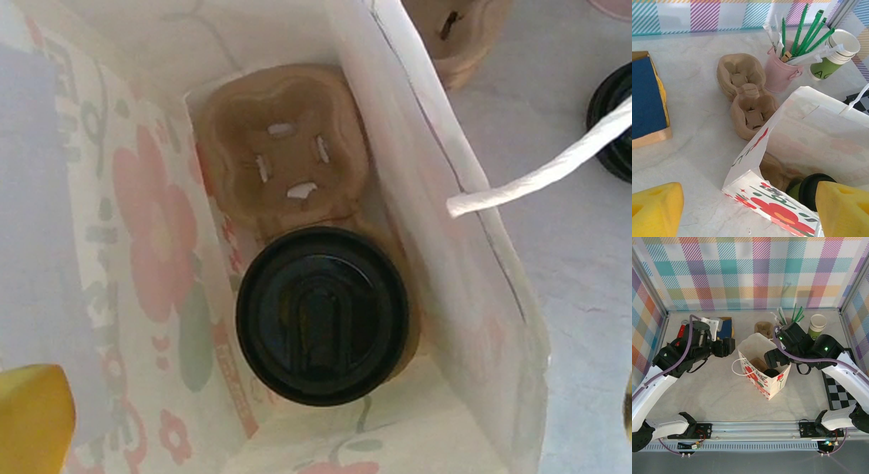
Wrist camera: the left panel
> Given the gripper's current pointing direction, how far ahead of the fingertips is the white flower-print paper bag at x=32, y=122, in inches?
4.3 in
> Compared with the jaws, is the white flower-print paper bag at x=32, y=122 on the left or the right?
left
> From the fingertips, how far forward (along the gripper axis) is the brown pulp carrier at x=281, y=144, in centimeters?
31.8 cm
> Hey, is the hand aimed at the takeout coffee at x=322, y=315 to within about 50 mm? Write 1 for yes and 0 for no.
0
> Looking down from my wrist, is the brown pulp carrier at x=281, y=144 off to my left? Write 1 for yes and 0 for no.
1
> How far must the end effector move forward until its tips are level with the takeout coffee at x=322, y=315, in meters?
0.148 m
